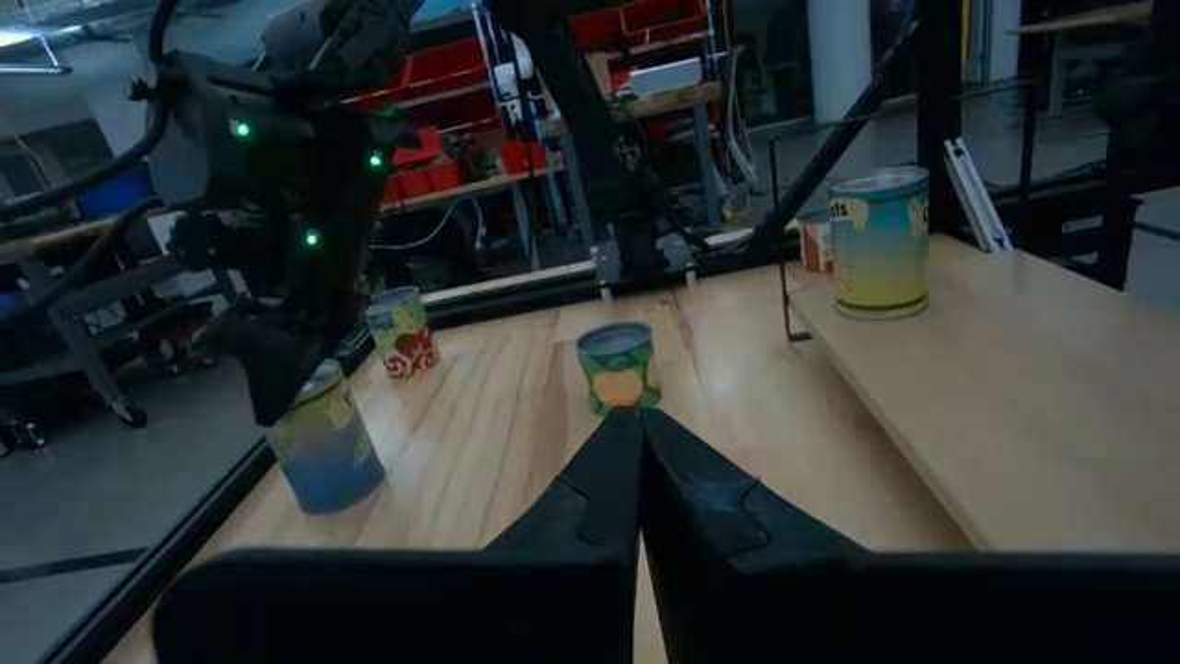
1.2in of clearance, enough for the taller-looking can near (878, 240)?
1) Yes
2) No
2)
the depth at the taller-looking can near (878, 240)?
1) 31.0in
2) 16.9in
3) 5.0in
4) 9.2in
2)
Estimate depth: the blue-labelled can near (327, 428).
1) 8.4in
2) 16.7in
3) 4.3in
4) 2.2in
2)
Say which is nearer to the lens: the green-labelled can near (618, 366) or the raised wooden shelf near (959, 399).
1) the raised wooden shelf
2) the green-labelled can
1)
